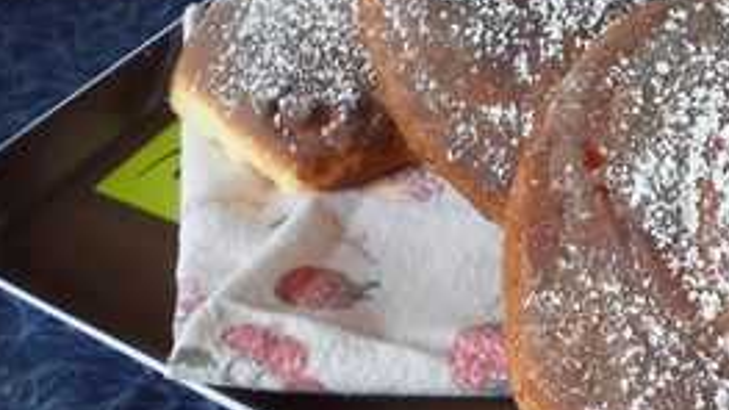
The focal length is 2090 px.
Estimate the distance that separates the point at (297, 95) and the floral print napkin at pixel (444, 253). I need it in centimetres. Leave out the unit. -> 4.5
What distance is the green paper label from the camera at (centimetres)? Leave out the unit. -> 40.9
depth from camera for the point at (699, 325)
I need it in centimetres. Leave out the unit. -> 32.1
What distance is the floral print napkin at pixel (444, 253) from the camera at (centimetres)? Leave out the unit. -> 37.5
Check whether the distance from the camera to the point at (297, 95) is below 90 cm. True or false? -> True.
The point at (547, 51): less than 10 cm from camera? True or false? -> False.
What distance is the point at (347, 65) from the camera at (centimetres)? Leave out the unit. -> 39.5
